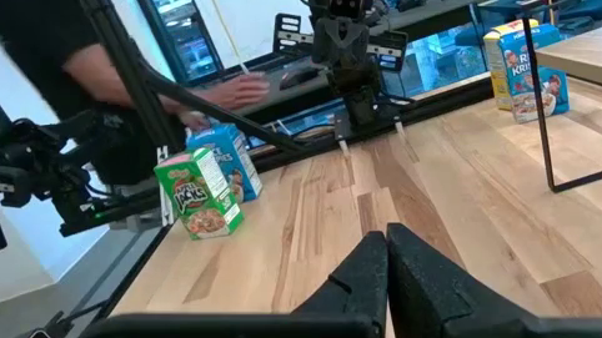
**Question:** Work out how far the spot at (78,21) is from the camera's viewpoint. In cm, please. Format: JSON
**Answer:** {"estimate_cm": 94}

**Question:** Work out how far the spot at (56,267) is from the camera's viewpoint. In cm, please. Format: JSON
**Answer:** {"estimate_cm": 309}

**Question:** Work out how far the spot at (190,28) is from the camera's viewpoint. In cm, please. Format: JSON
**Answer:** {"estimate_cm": 360}

